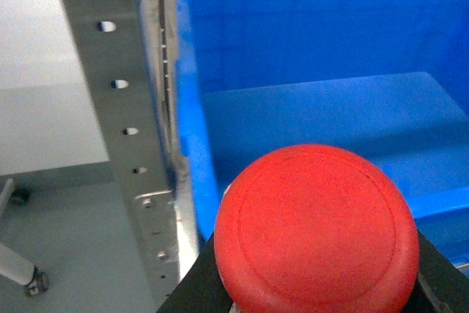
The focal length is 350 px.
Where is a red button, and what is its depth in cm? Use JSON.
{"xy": [316, 230], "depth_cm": 6.5}
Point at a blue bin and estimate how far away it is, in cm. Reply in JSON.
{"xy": [419, 79], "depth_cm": 59.6}
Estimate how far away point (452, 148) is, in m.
0.50
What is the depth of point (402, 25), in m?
0.53
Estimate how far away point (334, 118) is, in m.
0.52
